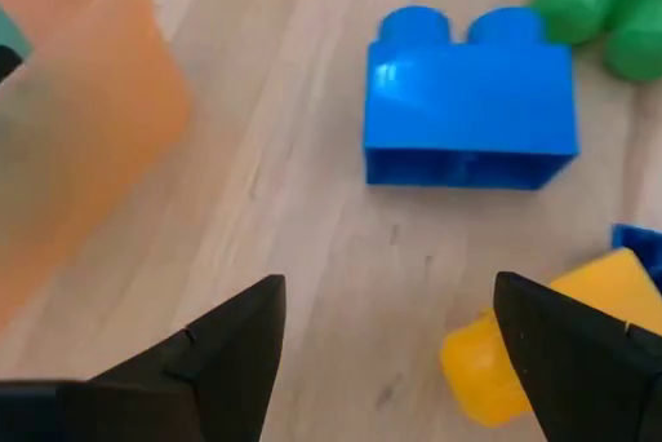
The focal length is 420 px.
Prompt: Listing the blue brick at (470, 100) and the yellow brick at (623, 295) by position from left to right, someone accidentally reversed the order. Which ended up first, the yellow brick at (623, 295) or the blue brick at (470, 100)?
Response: the yellow brick

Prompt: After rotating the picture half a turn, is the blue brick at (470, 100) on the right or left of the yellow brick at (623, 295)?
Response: right

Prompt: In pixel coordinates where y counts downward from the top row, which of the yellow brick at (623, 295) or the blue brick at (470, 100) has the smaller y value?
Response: the blue brick

